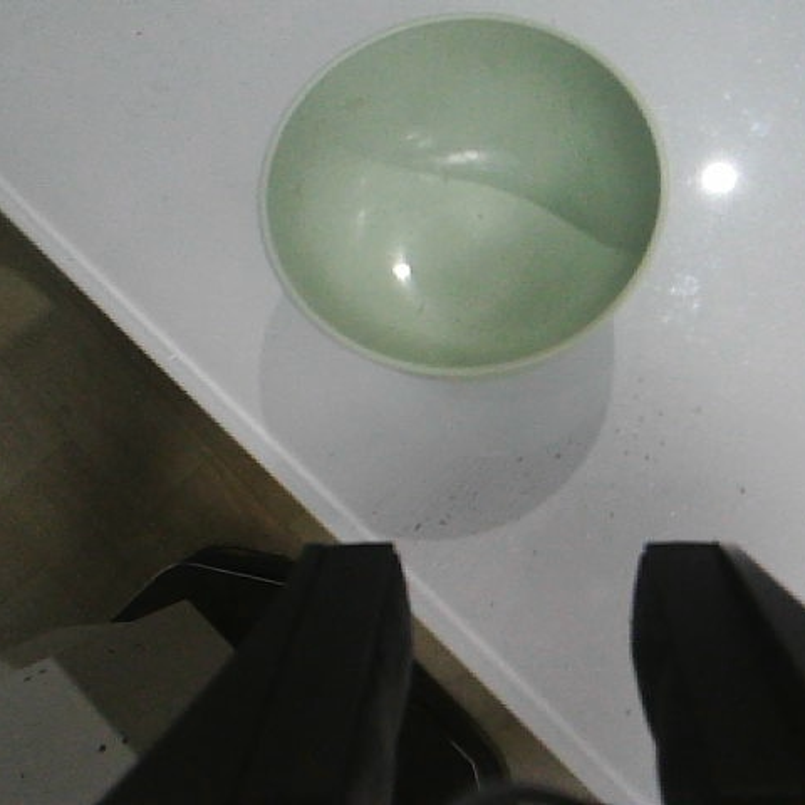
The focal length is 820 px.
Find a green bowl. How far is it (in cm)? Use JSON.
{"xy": [460, 200], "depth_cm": 31.6}
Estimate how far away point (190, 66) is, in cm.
37.0
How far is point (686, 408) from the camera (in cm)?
30.7
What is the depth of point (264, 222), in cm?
26.1
